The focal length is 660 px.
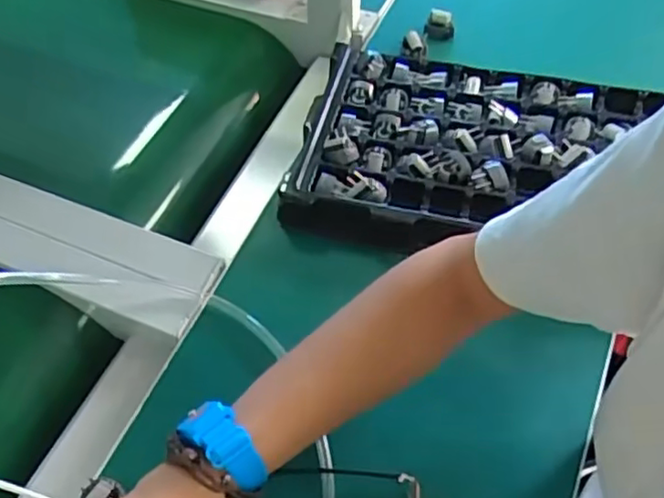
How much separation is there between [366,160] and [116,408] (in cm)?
28.9

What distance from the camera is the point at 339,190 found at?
1.810ft

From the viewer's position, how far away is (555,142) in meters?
0.567

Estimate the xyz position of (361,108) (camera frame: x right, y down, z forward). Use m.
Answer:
(0.026, -0.127, 0.606)

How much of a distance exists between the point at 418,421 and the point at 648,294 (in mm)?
189

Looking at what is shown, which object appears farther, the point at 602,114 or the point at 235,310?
the point at 602,114

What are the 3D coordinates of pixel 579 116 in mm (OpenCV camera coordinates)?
(213, -114, 591)

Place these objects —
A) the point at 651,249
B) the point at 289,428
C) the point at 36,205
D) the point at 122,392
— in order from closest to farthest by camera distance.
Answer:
the point at 651,249, the point at 289,428, the point at 122,392, the point at 36,205

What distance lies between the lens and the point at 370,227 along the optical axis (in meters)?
0.532

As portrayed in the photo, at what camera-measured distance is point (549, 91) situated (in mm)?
606

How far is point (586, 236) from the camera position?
31.4cm

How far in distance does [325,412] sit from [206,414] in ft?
0.223

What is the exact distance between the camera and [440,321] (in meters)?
0.387

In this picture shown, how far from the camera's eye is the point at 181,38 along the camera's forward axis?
0.779m

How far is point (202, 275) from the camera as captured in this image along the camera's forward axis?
52.6 cm

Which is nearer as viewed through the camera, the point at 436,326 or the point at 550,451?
the point at 436,326

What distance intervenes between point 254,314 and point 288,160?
27.4cm

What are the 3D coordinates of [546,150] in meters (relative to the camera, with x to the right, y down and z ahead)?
(0.176, -0.081, 0.560)

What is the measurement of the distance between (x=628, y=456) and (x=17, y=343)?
1.409ft

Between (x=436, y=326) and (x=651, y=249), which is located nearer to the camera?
(x=651, y=249)

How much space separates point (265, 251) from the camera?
1.779 ft

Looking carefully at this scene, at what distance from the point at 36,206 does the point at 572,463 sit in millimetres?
475

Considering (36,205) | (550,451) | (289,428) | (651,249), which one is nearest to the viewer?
(651,249)
